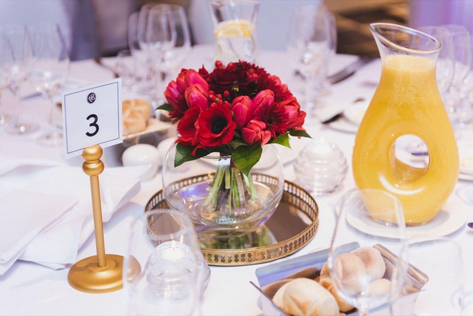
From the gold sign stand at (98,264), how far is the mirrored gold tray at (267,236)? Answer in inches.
Around 10.4in.
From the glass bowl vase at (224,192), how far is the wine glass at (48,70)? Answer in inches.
Around 26.1in.
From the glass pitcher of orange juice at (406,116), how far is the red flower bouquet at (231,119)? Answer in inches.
Around 11.4in.
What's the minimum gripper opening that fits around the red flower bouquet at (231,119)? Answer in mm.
I'd estimate 214mm.
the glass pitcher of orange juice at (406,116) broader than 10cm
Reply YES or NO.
YES.
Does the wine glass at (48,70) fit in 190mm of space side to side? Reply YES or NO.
YES.
